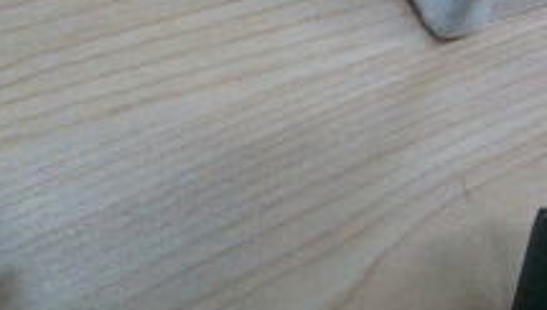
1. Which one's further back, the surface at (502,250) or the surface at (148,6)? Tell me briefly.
The surface at (148,6) is further away.
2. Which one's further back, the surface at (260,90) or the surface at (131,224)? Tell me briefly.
The surface at (260,90) is further away.
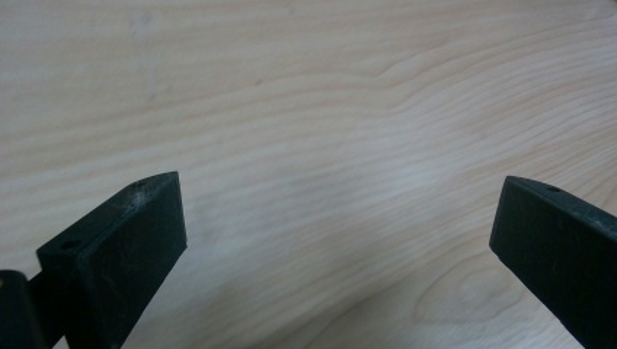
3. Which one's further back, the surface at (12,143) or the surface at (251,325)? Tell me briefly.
The surface at (12,143) is further away.
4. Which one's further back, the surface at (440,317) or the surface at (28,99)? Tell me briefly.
The surface at (28,99) is further away.
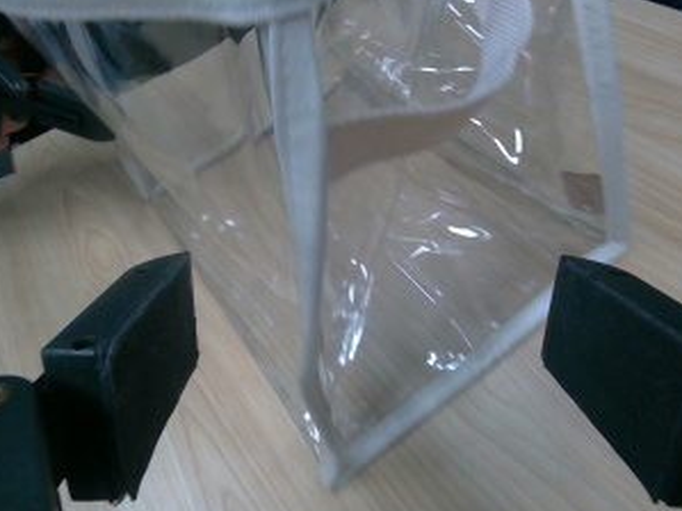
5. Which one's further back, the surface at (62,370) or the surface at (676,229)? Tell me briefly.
The surface at (676,229) is further away.
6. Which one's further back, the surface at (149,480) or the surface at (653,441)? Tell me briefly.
The surface at (149,480) is further away.
